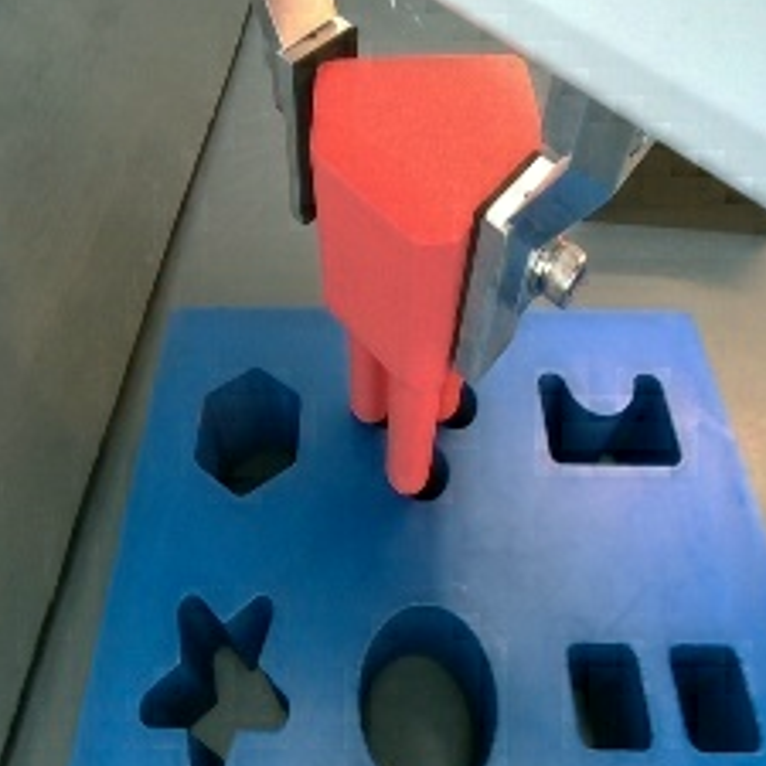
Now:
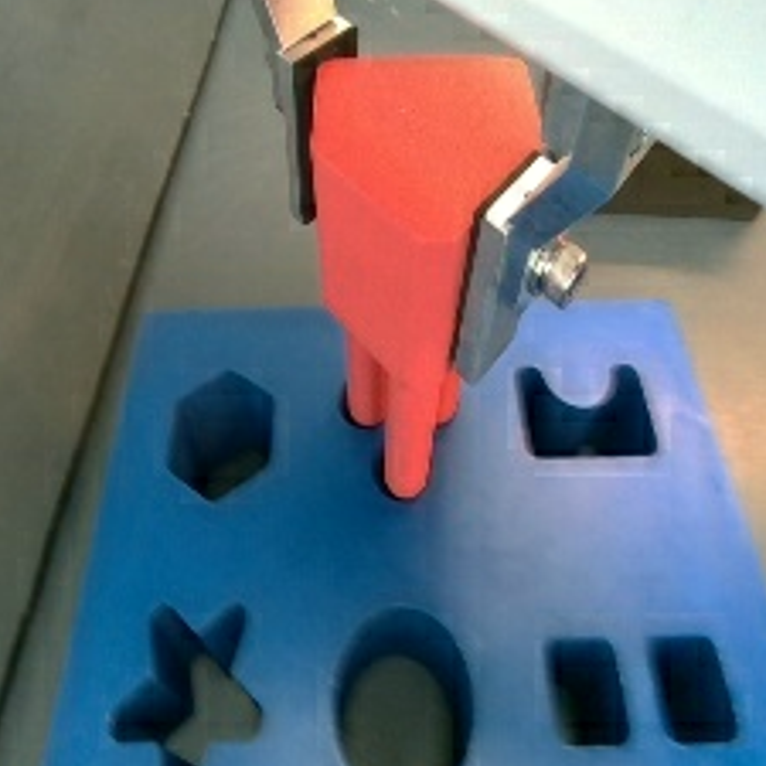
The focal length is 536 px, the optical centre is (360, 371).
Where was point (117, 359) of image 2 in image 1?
[142, 353]
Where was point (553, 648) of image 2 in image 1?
[575, 652]
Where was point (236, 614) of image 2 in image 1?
[263, 607]
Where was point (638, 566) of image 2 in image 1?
[661, 575]
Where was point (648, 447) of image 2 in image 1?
[671, 458]
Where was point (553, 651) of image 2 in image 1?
[575, 656]
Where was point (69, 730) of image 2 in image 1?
[100, 714]
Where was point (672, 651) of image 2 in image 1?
[695, 661]
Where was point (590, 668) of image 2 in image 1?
[613, 674]
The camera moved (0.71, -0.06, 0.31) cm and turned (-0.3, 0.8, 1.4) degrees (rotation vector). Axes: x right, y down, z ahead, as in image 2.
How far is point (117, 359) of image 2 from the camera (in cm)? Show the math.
Same point in image 1: (142, 353)
Lens distortion: small
Corrected for the turn = (142, 353) rotated by (0.3, -0.8, -1.4) degrees = (133, 356)
Disparity in x = 133 − 117 = 16 px
Pixels from centre = 133 − 360 = -227 px
Depth = (focal length × move right − pixels from centre × move ahead) ÷ disparity = (536 × 0.71 − (-227) × 0.31) ÷ 16 = (380.56 − (-70.37)) ÷ 16 = 450.93 ÷ 16 = 28.2 cm
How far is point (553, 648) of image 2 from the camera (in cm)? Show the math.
Same point in image 1: (575, 652)
Lens distortion: small, but non-square pixels can throw off triangulation
Estimated depth ≈ 17.1 cm
